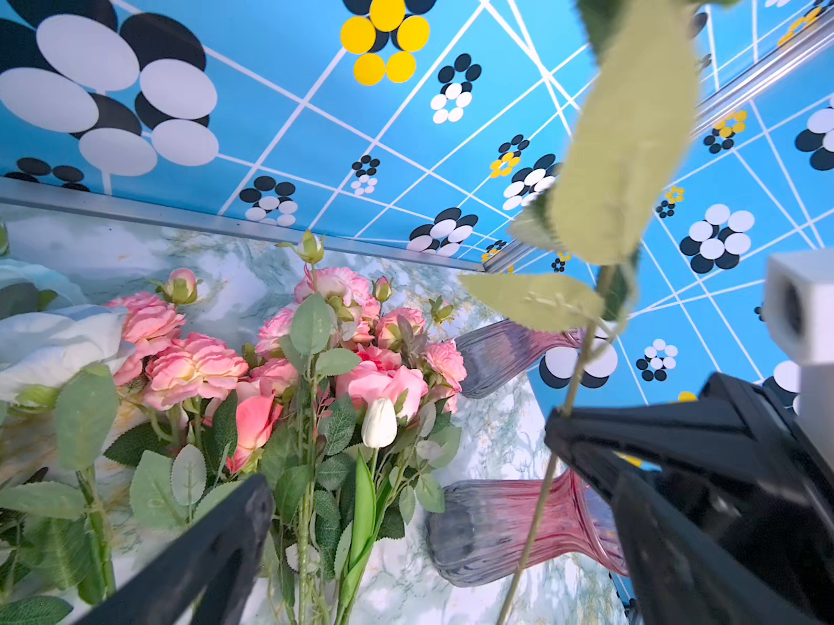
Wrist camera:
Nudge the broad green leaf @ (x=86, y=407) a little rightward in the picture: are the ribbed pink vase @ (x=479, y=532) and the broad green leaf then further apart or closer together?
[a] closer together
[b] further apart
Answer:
a
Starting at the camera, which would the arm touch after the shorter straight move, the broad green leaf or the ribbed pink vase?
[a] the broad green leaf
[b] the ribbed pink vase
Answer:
a
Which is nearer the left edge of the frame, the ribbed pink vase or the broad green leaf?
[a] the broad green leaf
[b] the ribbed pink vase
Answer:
a
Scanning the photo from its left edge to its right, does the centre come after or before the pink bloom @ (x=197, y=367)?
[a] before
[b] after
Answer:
b
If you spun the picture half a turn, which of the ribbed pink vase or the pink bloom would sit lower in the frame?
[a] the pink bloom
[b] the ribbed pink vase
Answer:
a
